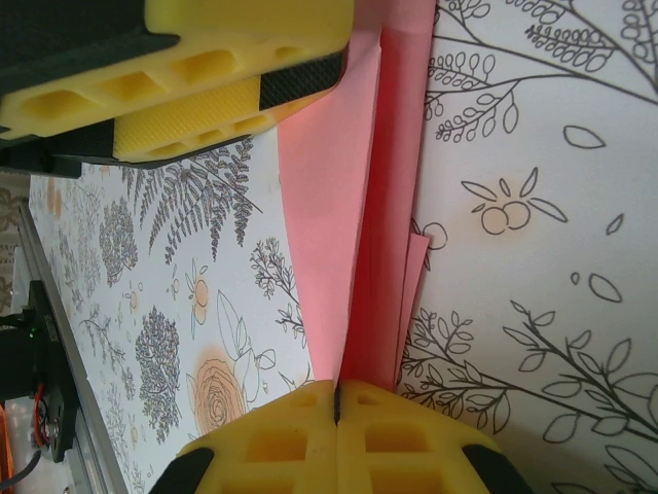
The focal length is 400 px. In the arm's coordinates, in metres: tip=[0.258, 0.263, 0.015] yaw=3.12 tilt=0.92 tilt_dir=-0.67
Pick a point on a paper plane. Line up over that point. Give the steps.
Paper plane: pixel (340, 237)
Going straight down, the gripper lands at: (356, 393)
Gap right in the picture ≈ 0.000 m
Gap up in the picture ≈ 0.038 m
Picture right, in the arm's axes = (cos(yaw), sin(yaw)) = (cos(3.12), sin(3.12)) = (-1.000, 0.022)
Picture up, in the arm's axes = (-sin(yaw), cos(yaw)) = (-0.022, -1.000)
Move = gap right × picture right + gap up × picture up = 0.000 × (-1.000, 0.022) + 0.038 × (-0.022, -1.000) = (-0.001, -0.038) m
Target = tip + move = (0.258, 0.263) + (-0.001, -0.038) = (0.257, 0.225) m
Length of the move = √((-0.001)² + (-0.038)²) = 0.038 m
Lined up already (within 0.02 m)? 0.038 ≥ 0.02, so no
